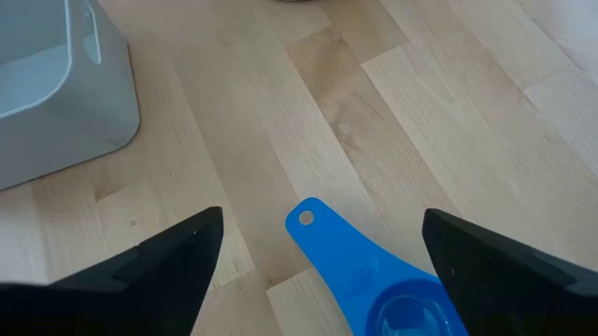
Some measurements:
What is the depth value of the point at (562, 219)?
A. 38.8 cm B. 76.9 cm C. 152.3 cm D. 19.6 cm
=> D.
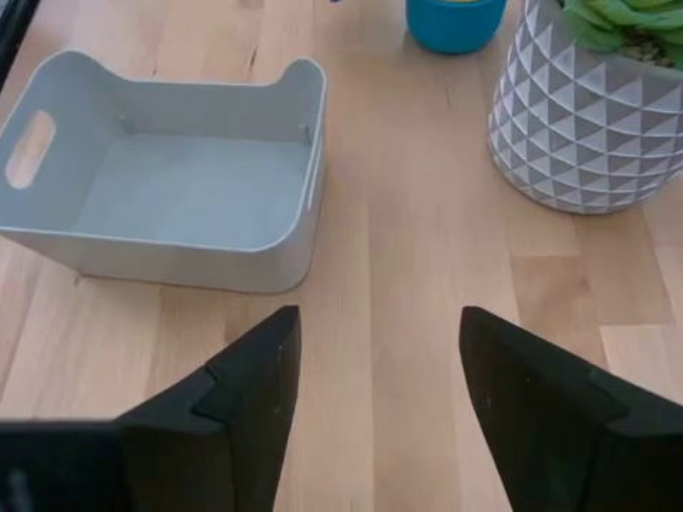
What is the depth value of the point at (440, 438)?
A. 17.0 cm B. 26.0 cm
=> B.
